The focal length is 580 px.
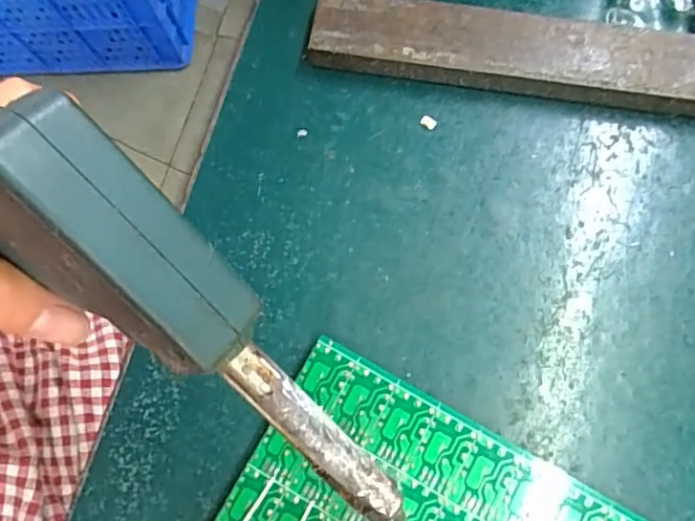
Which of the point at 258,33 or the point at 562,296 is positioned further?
the point at 258,33

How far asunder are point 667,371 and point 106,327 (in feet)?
0.986

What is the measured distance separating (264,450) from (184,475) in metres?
0.040

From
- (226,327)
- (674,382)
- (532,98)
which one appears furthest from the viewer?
(532,98)

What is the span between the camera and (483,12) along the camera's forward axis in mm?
273

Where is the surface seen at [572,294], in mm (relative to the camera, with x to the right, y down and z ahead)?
(99, 15, 256)

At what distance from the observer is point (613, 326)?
252 millimetres

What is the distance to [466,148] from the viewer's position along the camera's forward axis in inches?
10.87

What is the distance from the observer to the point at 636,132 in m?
0.273

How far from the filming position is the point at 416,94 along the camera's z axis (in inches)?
11.21

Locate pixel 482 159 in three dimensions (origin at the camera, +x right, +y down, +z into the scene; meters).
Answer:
(0.063, -0.048, 0.273)

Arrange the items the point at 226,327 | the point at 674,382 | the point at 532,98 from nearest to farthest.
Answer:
1. the point at 226,327
2. the point at 674,382
3. the point at 532,98

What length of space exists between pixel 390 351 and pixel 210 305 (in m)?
0.117

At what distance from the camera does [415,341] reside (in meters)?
0.257

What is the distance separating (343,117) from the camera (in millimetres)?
284

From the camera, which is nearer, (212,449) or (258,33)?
(212,449)

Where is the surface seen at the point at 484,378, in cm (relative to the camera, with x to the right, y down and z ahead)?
(5.9, 5.1, 25.2)

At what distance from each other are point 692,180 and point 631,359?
89mm

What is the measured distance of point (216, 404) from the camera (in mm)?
256

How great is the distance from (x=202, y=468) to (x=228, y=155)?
144 mm

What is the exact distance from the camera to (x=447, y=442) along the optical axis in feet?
0.765

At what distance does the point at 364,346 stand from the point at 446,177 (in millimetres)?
88

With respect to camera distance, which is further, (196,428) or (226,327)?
(196,428)
